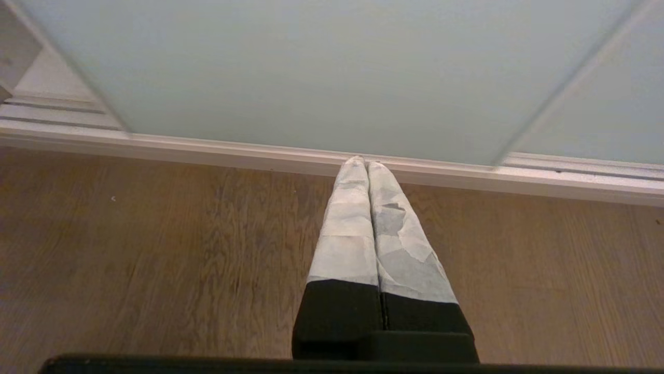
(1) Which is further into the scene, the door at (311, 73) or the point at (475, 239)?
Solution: The point at (475, 239).
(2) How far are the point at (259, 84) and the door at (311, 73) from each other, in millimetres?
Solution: Roughly 94mm.
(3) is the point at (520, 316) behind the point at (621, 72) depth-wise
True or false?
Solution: True.
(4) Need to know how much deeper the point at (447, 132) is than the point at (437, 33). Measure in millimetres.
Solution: Roughly 181mm.
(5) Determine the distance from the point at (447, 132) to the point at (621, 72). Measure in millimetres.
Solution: Roughly 260mm.
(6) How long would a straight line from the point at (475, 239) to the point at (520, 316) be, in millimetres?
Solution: Roughly 170mm.
